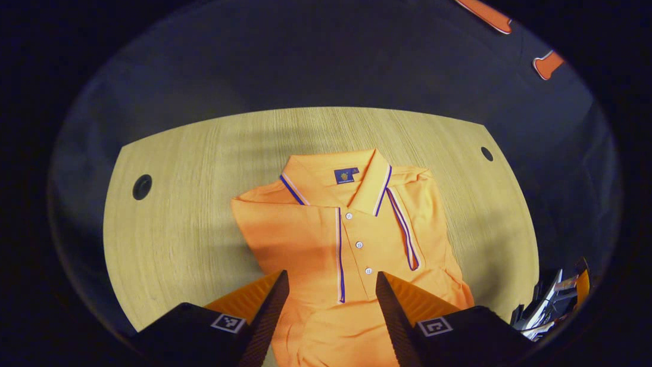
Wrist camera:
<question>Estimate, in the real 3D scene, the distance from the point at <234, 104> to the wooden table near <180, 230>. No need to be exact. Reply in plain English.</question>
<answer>Roughly 29 centimeters.</answer>
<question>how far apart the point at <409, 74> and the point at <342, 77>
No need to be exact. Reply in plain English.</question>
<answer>Just about 14 centimeters.</answer>
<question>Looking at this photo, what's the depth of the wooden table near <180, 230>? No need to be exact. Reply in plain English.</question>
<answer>Depth: 23 centimeters.</answer>
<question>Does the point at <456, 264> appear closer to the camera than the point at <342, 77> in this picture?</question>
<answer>yes</answer>
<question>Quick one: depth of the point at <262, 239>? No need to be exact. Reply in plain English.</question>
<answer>Its depth is about 24 centimeters.</answer>
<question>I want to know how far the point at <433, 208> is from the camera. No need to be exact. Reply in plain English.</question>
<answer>29 centimeters, roughly.</answer>
